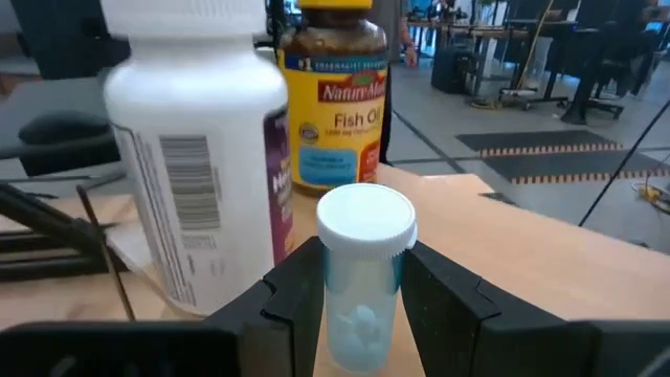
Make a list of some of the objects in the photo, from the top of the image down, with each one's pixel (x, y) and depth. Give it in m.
- wooden desk: [475, 31]; 4.286 m
- yellow fish oil bottle: [334, 64]; 0.197 m
- black office chair: [601, 67]; 3.437 m
- black floor mat: [558, 141]; 3.057 m
- black floor mat: [582, 167]; 2.602 m
- wooden desk: [566, 271]; 0.177 m

